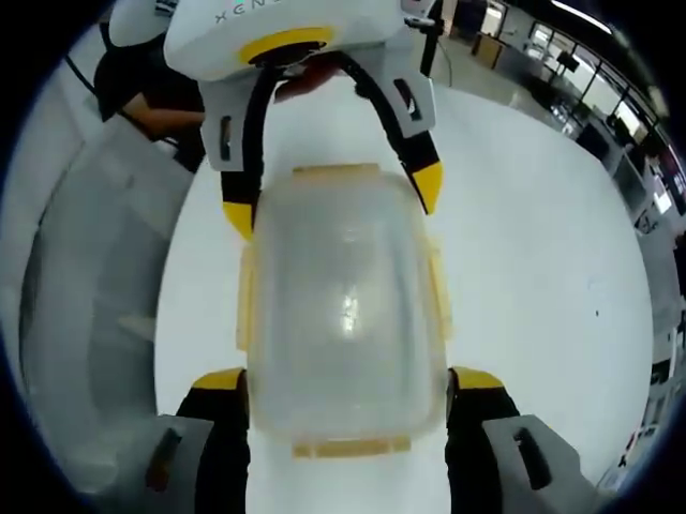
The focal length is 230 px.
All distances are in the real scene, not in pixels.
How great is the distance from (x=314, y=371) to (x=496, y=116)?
55.0cm

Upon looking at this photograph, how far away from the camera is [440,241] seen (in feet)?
0.696

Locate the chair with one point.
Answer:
[86, 300]

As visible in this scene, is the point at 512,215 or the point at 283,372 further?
the point at 512,215

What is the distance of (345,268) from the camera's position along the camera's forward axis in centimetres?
14.7

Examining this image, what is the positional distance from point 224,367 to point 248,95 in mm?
206

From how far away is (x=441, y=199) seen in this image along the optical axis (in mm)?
231

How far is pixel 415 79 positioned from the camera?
81 mm

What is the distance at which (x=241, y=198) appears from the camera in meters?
0.132

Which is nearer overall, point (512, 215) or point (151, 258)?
point (151, 258)

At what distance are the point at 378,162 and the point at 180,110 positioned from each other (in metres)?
0.694

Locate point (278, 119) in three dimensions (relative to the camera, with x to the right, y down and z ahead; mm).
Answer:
(-106, -223, 288)

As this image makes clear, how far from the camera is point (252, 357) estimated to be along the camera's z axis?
12.2cm

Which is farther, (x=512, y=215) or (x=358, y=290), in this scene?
(x=512, y=215)

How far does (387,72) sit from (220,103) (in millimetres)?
87

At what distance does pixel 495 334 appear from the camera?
7.00 inches

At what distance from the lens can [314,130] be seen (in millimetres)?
274

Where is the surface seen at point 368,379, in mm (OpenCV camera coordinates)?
(13, 70, 124)
